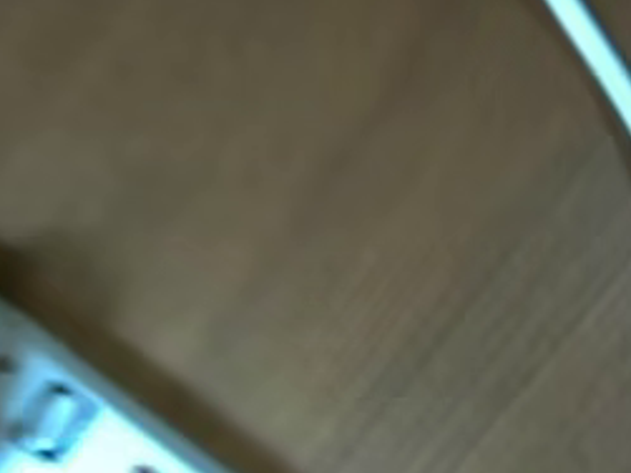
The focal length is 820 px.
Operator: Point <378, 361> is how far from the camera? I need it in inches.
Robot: 10.1
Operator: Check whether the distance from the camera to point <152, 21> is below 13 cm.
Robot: No.
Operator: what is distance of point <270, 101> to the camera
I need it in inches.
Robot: 10.0
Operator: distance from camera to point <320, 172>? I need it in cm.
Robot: 25.4
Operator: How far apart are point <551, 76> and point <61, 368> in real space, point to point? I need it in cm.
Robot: 17.3
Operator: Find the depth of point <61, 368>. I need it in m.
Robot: 0.245
